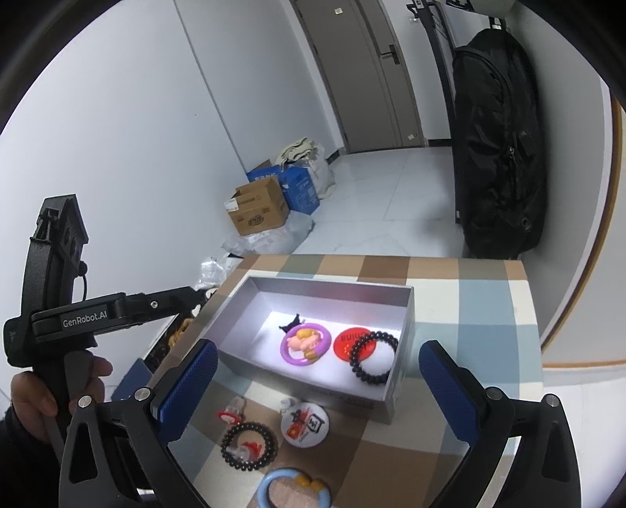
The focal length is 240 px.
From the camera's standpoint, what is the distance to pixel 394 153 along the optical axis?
1975 mm

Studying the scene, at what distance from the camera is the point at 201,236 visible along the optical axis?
107.7cm

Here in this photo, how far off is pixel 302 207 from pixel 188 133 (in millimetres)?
770

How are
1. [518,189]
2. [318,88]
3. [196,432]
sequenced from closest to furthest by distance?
1. [196,432]
2. [518,189]
3. [318,88]

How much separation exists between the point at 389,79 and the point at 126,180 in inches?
85.64

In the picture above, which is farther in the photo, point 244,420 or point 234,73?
point 234,73

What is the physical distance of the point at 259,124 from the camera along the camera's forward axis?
1.333 m

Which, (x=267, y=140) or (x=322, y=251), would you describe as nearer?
(x=322, y=251)

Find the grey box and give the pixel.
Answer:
(390, 405)

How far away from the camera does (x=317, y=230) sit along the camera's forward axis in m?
1.277

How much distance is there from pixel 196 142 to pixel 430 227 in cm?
120.8

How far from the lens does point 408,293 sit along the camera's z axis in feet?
0.604

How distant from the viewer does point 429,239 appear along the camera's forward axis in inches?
37.53

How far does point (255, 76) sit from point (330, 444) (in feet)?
6.155

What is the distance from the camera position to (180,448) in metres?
0.172

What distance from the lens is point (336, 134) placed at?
2.206m

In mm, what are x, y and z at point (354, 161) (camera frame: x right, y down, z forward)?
(322, -1030, 2069)

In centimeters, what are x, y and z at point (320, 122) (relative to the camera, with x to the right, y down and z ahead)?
(0.9, -144.0, 201.2)
